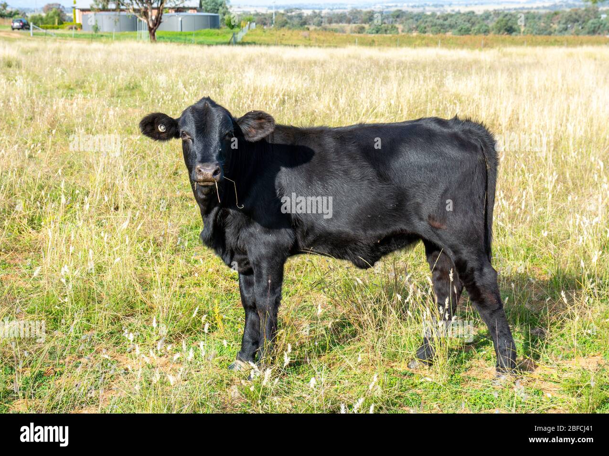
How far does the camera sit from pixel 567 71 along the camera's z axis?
14.3 meters

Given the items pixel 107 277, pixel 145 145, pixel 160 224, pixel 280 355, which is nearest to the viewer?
pixel 280 355

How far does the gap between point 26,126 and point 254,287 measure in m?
6.91

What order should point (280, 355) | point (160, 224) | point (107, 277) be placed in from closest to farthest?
point (280, 355) → point (107, 277) → point (160, 224)

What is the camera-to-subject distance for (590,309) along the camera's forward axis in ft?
14.0

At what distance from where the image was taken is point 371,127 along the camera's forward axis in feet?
13.2

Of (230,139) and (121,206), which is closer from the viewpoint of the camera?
(230,139)

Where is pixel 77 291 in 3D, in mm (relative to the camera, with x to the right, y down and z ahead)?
(-1832, 510, 4437)

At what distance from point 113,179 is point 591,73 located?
41.9ft

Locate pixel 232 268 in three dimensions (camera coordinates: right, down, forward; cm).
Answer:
(-53, 30, 402)

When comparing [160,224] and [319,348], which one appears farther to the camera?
[160,224]

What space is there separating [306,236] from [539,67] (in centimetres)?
1567

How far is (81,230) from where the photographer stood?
5.15 metres

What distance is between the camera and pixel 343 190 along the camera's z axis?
3.82m

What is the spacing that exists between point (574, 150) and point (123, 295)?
20.2 feet

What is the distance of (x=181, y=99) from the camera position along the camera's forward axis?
407 inches

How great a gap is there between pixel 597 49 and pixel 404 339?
30.1 m

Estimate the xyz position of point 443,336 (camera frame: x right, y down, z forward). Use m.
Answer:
(0.92, 0.72, 3.66)

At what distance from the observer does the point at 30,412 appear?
125 inches

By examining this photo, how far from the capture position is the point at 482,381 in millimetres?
3706

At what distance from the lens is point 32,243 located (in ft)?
17.9

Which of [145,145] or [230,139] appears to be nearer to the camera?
[230,139]

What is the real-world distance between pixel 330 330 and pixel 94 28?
66.9 meters
